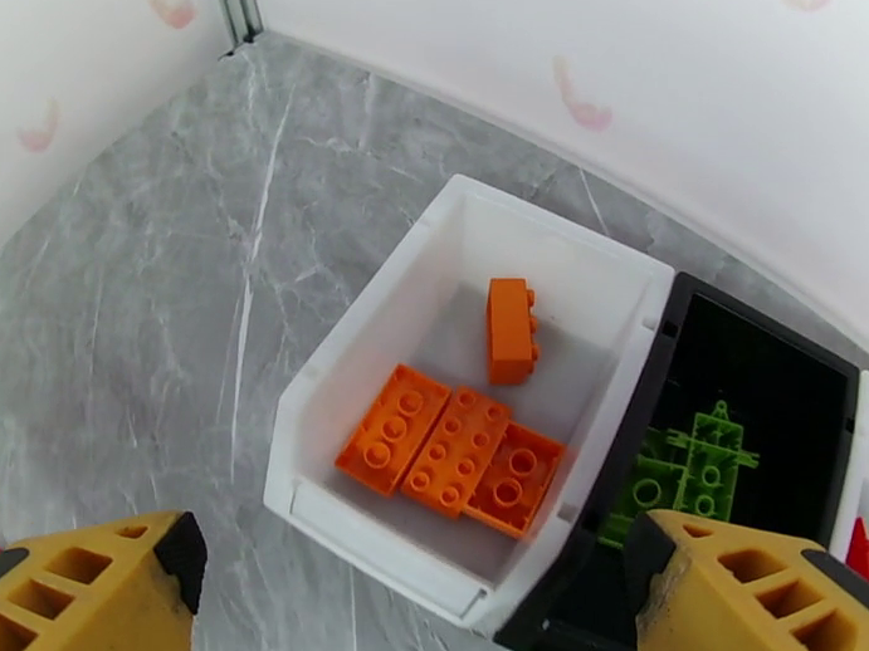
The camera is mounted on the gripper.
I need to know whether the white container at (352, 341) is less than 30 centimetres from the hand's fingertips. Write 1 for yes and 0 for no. 1
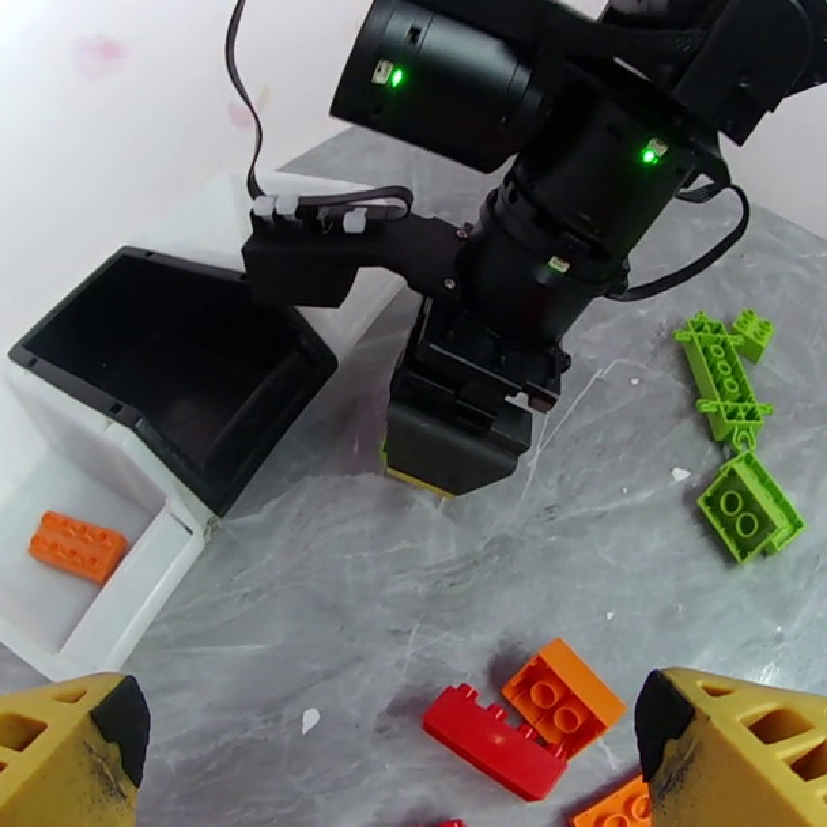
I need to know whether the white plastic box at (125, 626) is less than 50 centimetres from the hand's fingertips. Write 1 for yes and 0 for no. 1
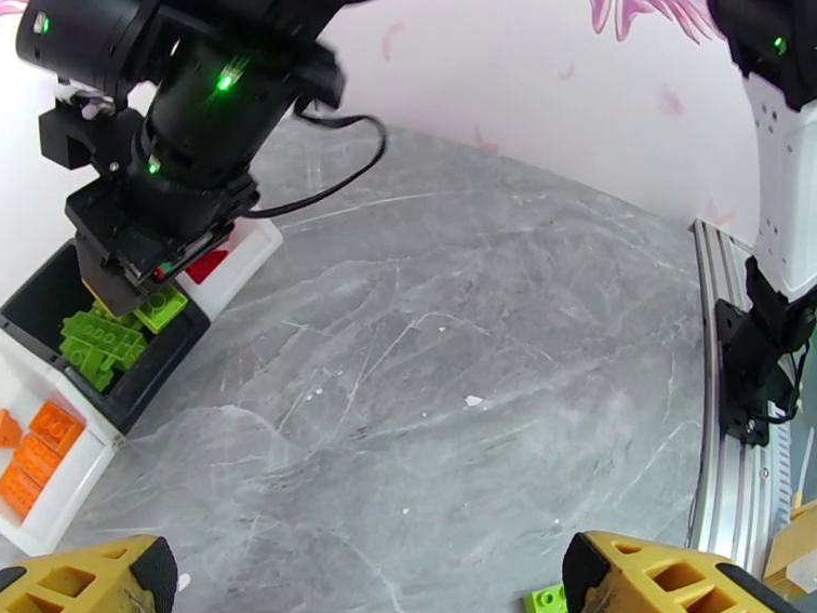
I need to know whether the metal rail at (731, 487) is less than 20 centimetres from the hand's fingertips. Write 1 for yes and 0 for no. 0
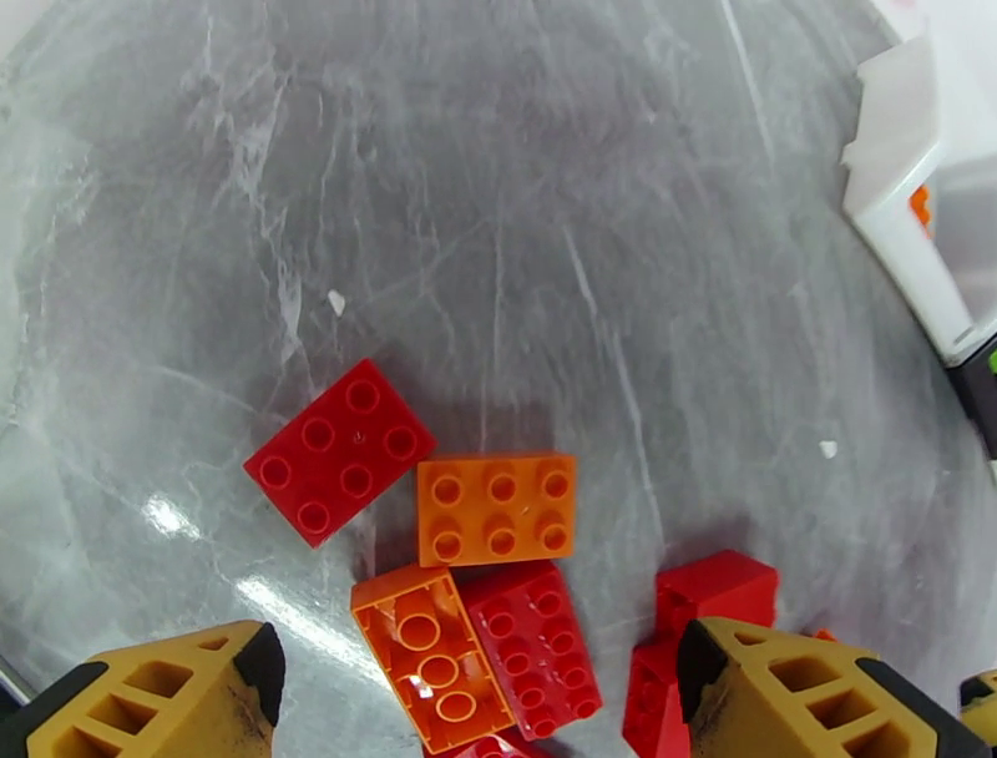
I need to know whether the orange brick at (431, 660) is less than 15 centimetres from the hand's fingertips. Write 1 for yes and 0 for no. 1
